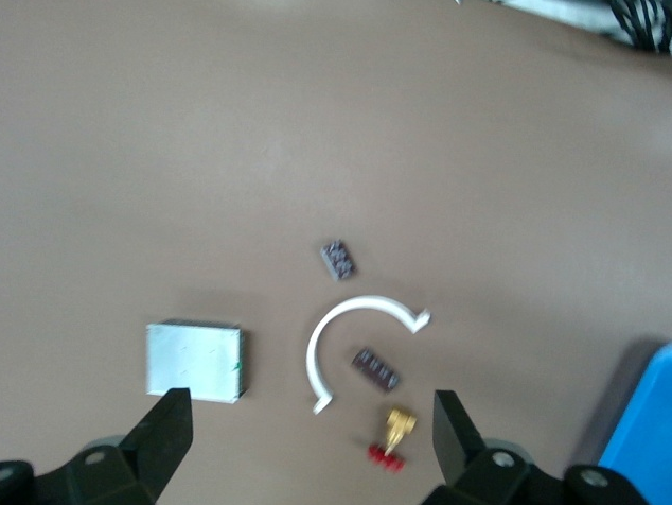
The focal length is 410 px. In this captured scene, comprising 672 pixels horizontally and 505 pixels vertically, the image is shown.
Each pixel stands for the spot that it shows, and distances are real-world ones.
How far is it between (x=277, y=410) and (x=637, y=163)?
57.5 cm

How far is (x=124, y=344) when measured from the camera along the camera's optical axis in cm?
60.5

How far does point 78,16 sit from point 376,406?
69.2 cm

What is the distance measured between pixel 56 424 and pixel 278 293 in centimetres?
41.0

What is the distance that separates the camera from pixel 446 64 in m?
0.528

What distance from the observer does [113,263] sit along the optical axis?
600mm

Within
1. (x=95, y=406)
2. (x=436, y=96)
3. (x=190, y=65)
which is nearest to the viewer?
(x=436, y=96)

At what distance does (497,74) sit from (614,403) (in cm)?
45.1

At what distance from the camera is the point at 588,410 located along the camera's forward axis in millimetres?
531

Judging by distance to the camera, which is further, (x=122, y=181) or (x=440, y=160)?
(x=122, y=181)

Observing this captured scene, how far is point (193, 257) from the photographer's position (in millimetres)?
585

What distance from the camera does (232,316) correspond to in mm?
583

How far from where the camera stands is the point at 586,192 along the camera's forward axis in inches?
20.35

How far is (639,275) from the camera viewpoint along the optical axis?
515mm

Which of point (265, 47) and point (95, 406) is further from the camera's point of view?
point (95, 406)

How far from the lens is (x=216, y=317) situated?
58.6 centimetres

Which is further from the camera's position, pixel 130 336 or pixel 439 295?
pixel 130 336

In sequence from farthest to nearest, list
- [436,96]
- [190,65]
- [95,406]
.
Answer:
[95,406] → [190,65] → [436,96]

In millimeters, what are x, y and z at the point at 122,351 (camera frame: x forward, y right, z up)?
(606, -317, -147)

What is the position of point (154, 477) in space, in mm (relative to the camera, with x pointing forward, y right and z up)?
(122, -55, -68)

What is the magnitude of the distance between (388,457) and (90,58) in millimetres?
690

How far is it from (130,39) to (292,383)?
534 millimetres

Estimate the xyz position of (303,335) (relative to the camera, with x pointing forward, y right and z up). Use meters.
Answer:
(0.572, -0.045, -0.116)
